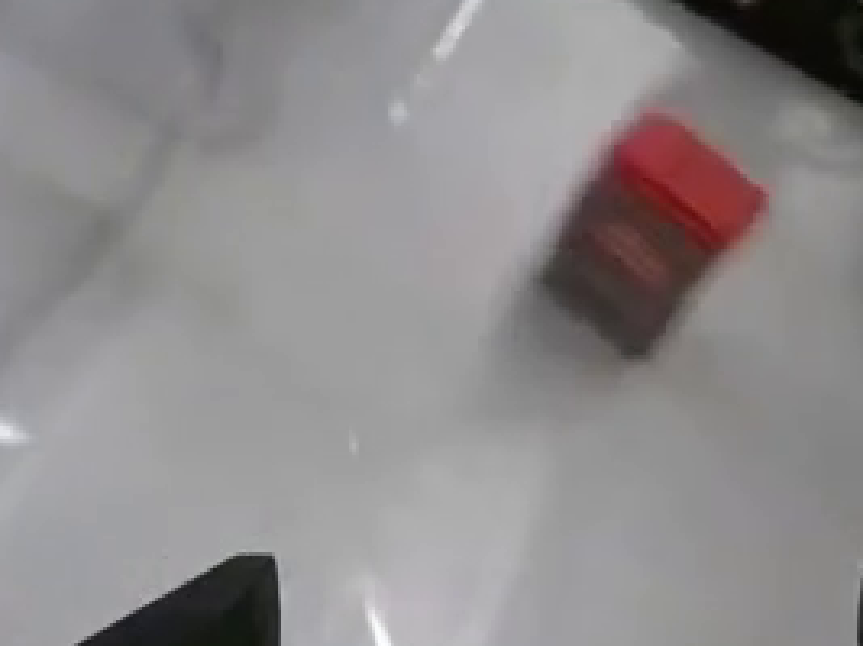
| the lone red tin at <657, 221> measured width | 6 centimetres |
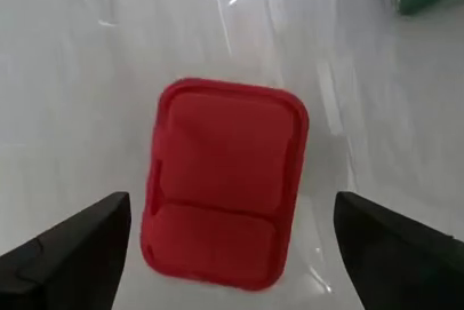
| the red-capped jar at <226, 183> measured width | 5 centimetres |
